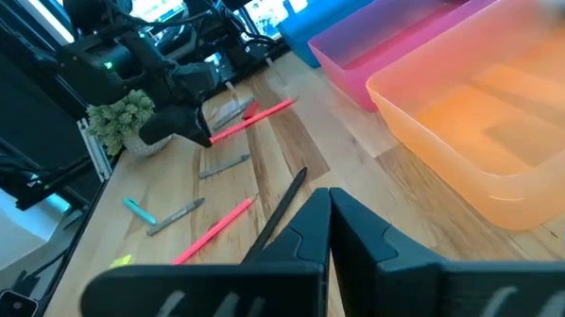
Operator: Fingertips to the orange bin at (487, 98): how far?
1: 28 centimetres
2: 44 centimetres
3: 70 centimetres
Robot: 1
